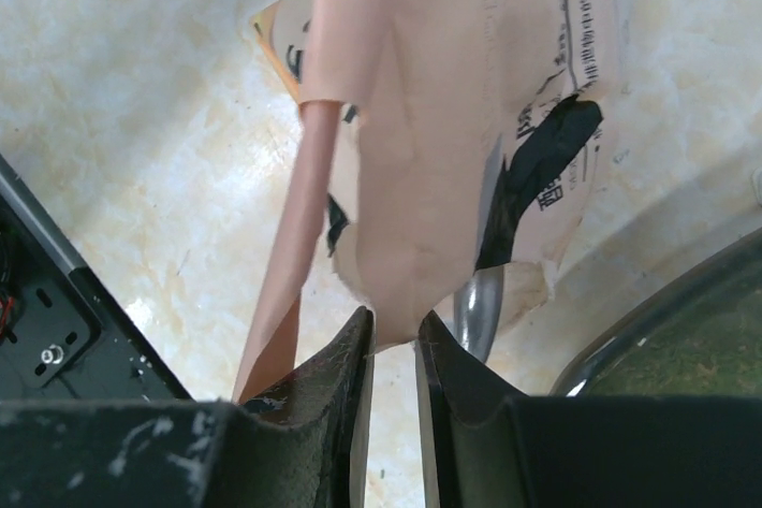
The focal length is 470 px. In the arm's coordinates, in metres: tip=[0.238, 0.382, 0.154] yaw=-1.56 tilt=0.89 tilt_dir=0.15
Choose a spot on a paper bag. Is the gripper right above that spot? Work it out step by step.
Paper bag: pixel (468, 77)
Going straight down, the gripper lands at: (397, 317)
Error right in the image ≈ 0.023 m
Error up in the image ≈ 0.065 m
Image right, in the arm's axes = (cos(yaw), sin(yaw)) = (cos(-1.56), sin(-1.56)) = (0.011, -1.000)
Image up, in the arm's axes = (-sin(yaw), cos(yaw)) = (1.000, 0.011)
Move = error right × image right + error up × image up = 0.023 × (0.011, -1.000) + 0.065 × (1.000, 0.011) = (0.065, -0.022) m
Target = tip + move = (0.238, 0.382) + (0.065, -0.022) = (0.303, 0.360) m
Distance to move = √(0.065² + (-0.022)²) = 0.069 m
Lined up (within 0.02 m)? 0.069 ≥ 0.02, so no
